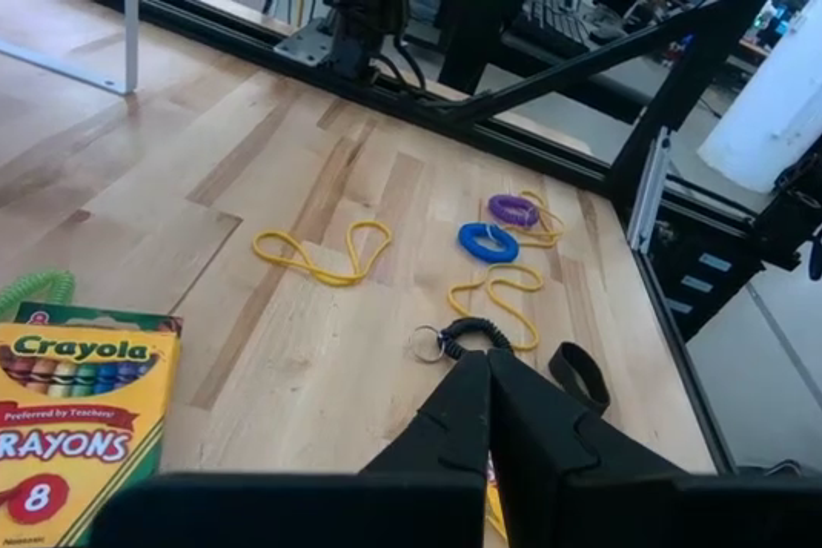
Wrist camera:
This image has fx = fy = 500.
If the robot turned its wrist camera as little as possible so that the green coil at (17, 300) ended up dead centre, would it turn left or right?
left

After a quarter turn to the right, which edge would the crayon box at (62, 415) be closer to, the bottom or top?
top

